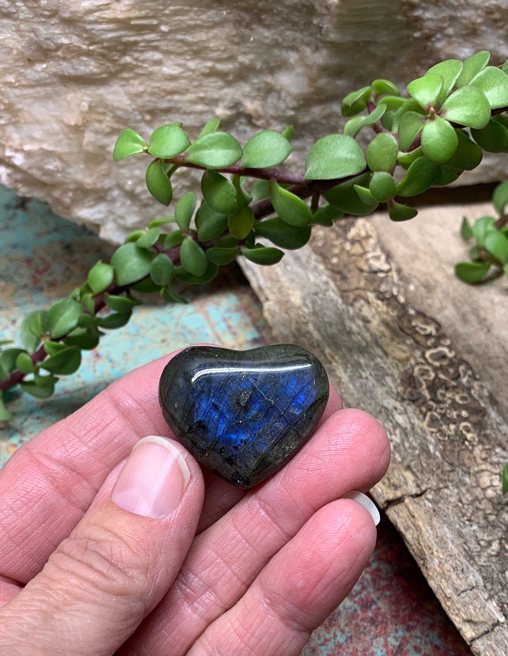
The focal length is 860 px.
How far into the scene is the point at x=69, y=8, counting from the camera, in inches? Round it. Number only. 8
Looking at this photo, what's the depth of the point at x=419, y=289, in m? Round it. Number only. 0.24
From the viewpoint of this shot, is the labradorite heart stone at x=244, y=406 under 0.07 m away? No.
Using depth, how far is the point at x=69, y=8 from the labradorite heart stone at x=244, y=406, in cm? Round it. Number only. 11
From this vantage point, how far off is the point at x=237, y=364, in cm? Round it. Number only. 17
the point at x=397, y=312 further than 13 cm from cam Yes.
